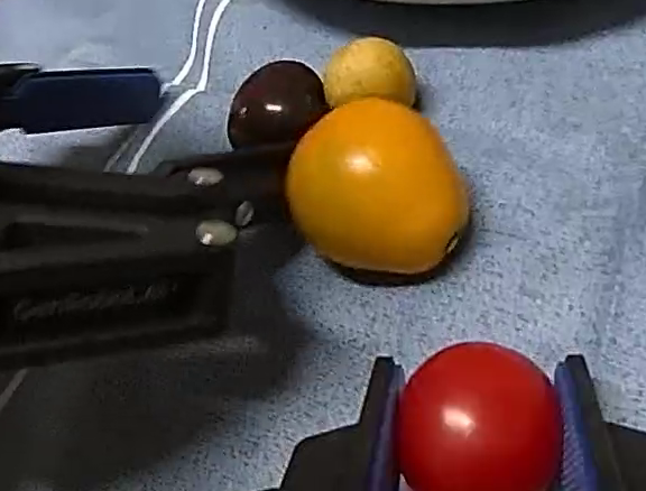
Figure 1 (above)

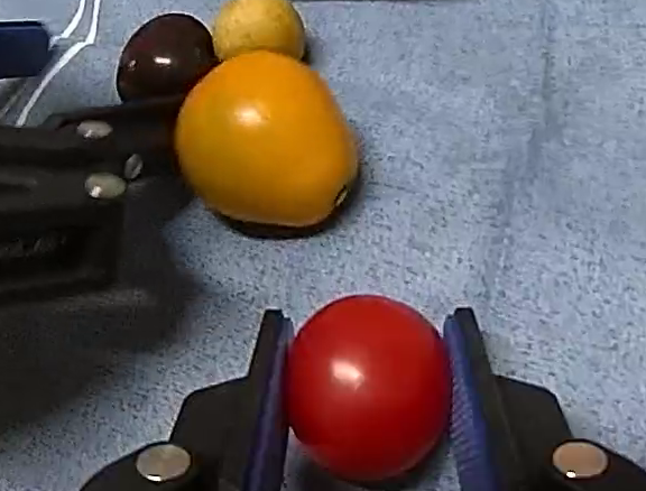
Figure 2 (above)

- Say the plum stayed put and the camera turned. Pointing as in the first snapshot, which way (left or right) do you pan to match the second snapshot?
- right
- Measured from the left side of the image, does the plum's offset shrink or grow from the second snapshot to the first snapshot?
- grow
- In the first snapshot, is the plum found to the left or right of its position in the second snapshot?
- right
